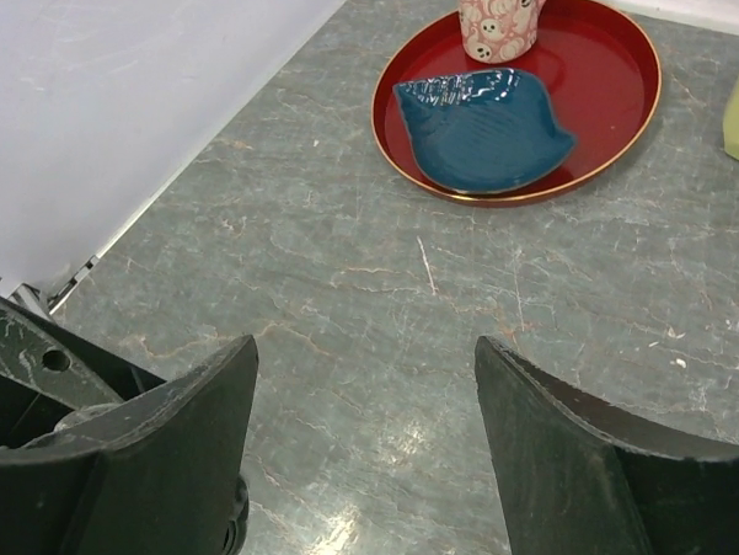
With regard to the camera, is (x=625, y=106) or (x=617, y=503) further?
(x=625, y=106)

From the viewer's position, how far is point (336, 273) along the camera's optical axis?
0.51 meters

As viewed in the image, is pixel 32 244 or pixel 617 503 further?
pixel 32 244

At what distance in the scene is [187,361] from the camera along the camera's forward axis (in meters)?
0.51

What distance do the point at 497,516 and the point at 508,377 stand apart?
0.31m

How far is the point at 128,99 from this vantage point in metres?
0.63

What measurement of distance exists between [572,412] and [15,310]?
186 mm

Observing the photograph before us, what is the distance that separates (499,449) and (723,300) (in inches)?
14.68

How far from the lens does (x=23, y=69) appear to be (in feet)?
1.74

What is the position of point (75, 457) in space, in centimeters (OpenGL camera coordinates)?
(-3.8, -2.3, -6.1)

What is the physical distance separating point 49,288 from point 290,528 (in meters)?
0.49

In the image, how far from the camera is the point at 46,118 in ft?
1.87

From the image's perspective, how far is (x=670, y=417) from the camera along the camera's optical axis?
36.2cm

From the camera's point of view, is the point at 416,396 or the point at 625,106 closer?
the point at 416,396

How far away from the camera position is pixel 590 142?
1.592ft

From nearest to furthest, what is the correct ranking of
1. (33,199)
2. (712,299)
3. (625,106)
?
(712,299) < (625,106) < (33,199)

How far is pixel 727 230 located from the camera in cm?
41.1

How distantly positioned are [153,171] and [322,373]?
17.28 inches

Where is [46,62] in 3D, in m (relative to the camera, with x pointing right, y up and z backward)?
(-0.367, 0.244, -0.542)

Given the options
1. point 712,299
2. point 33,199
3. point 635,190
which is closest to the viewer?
point 712,299

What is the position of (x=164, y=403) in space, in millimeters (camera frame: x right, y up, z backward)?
(-40, -24, -93)

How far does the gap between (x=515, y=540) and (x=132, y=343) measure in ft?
1.75

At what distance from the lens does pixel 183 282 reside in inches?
22.17
